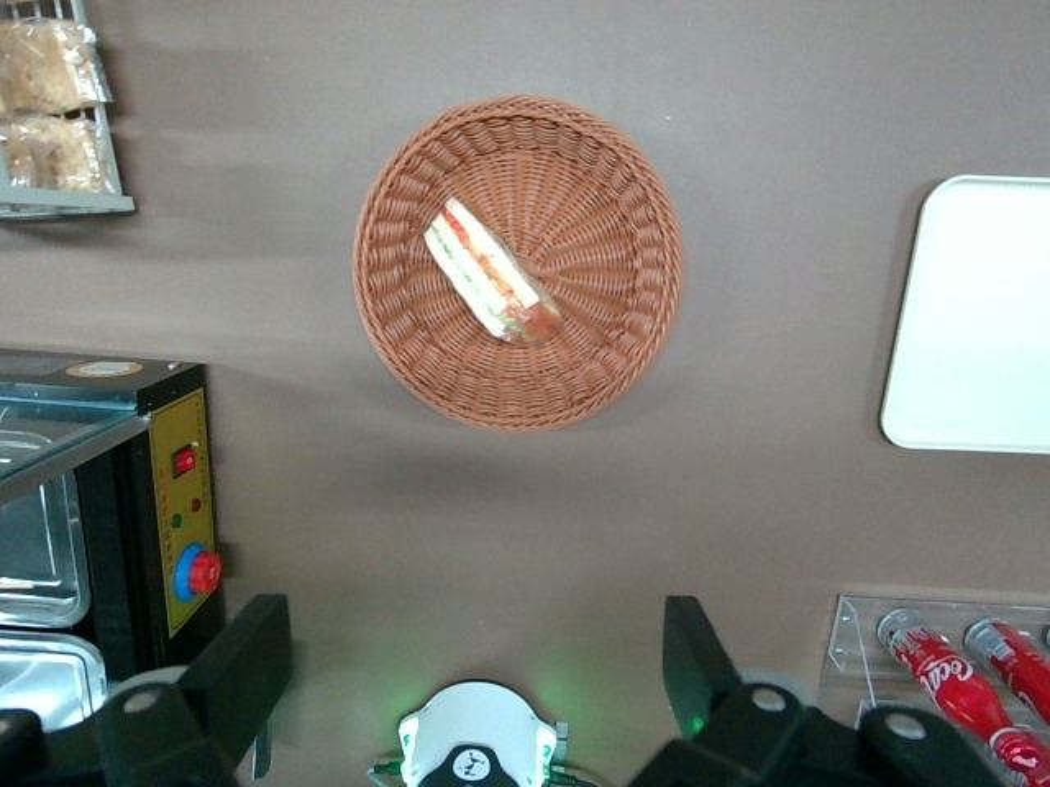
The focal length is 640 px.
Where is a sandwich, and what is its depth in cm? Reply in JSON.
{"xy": [489, 276], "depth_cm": 51.9}
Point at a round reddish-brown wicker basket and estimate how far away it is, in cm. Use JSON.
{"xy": [409, 353], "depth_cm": 60.6}
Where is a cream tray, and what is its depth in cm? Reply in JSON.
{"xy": [985, 312], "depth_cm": 61.8}
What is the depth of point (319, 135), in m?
0.589
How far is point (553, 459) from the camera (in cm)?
67.2
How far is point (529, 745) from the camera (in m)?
0.695
